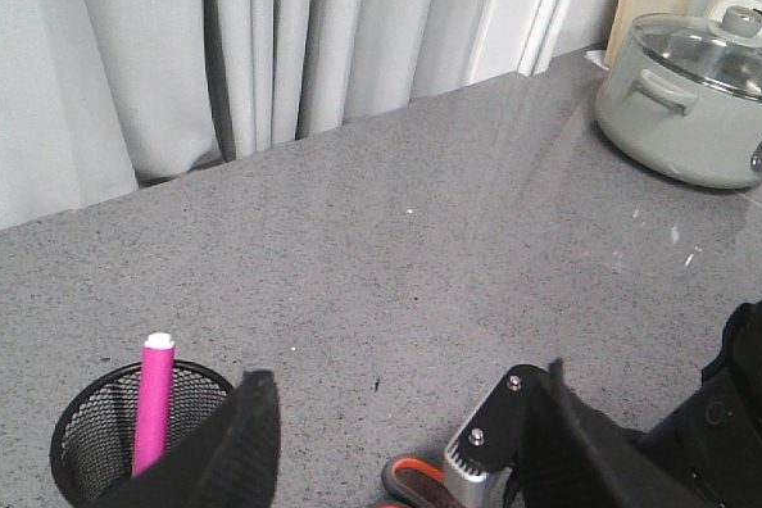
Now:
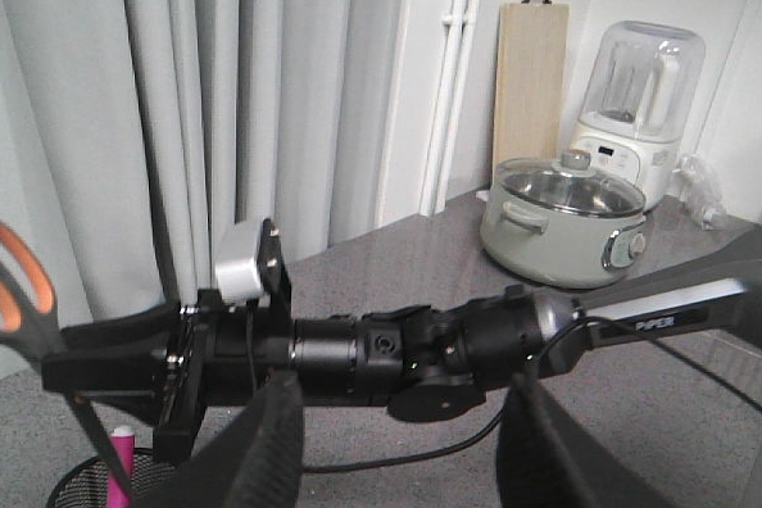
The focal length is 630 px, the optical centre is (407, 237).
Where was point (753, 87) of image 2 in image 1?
out of view
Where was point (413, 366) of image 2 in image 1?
moved
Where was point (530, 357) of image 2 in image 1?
moved
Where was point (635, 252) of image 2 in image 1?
out of view
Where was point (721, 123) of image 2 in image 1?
out of view
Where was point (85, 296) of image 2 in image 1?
[121, 131]
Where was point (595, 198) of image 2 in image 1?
[749, 76]
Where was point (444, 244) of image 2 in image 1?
[547, 113]
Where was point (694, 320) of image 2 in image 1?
moved
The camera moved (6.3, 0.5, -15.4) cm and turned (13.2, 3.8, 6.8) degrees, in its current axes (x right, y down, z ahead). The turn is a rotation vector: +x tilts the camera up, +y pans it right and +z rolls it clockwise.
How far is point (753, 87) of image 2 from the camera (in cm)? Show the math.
Same point in image 1: out of view, so can't triangulate
Estimated depth ~ 128.3 cm
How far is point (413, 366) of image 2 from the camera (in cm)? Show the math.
Same point in image 1: it moved, so can't triangulate
Estimated depth ~ 39.7 cm
